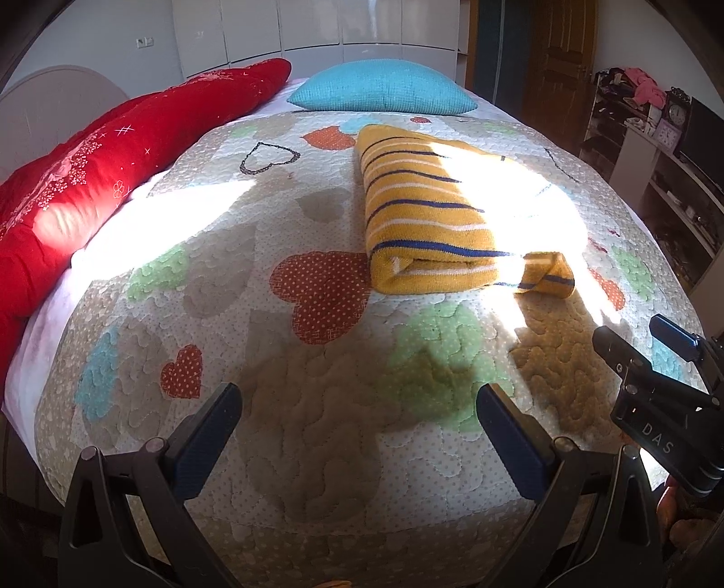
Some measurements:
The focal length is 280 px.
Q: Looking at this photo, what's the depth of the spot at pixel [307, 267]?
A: approx. 23.7 centimetres
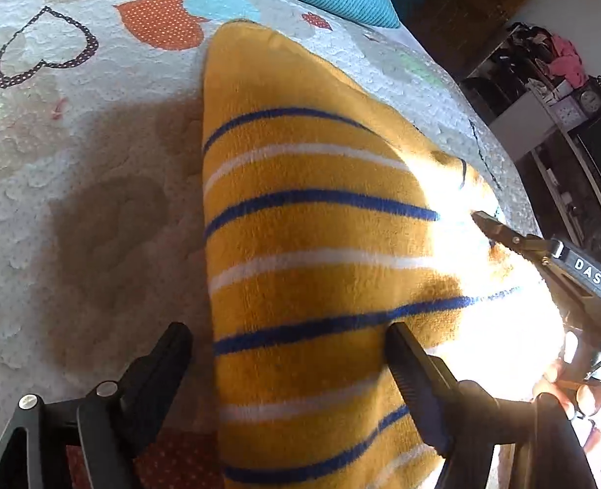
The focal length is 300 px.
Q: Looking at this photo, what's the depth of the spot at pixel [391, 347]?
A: approx. 9.7 centimetres
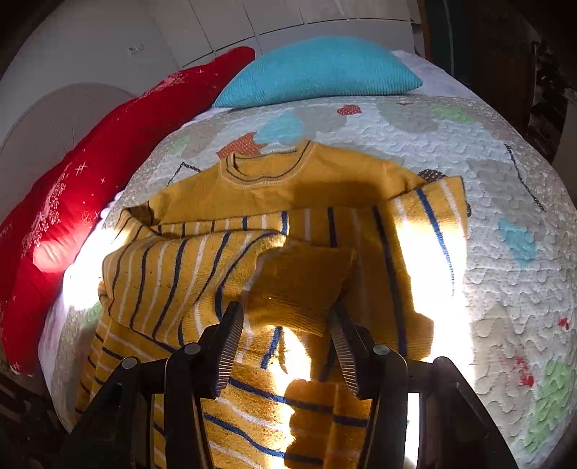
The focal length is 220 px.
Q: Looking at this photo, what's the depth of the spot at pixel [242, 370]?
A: approx. 14.2 centimetres
